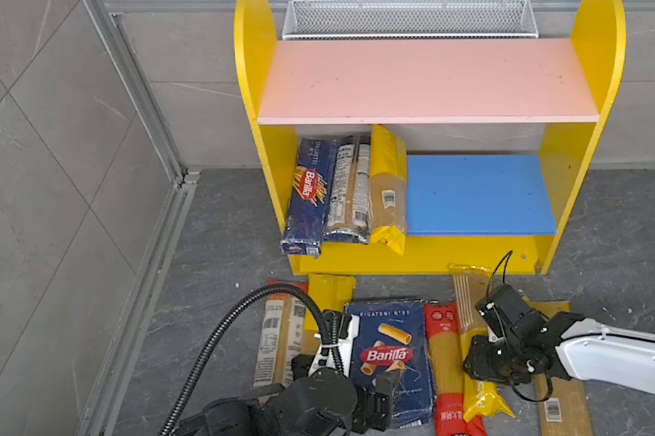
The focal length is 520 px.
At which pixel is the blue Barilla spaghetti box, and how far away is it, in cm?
(306, 213), 91.4 cm
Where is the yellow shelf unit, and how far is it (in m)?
(521, 120), 0.738 m
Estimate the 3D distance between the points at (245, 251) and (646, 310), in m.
0.809
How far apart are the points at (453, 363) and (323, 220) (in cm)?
33.4
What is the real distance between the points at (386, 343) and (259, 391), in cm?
36.1
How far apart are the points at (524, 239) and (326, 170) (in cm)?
43.5
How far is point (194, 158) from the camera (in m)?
1.233
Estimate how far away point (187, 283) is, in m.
1.037
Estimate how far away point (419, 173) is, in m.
1.020
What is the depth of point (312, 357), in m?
0.687
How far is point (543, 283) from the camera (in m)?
1.034
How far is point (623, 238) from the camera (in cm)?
110.8
